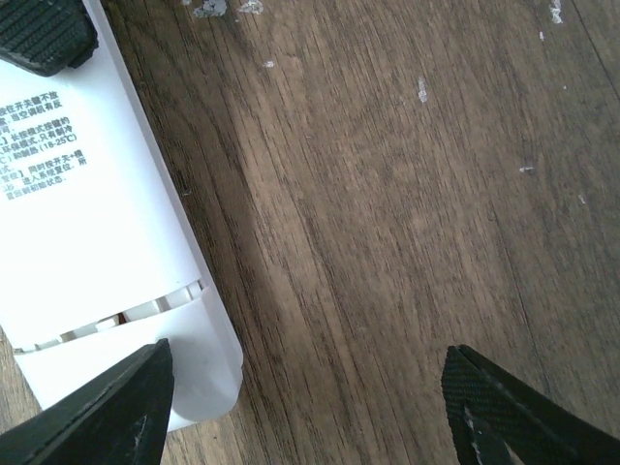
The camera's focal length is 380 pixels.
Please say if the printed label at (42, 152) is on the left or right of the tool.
Left.
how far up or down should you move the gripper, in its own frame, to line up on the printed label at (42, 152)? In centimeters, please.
Up by 5.1 cm.
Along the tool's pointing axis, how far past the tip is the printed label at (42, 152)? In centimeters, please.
1.8 cm.
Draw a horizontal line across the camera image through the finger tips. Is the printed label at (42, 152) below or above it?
Above.
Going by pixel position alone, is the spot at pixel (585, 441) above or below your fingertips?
Below.
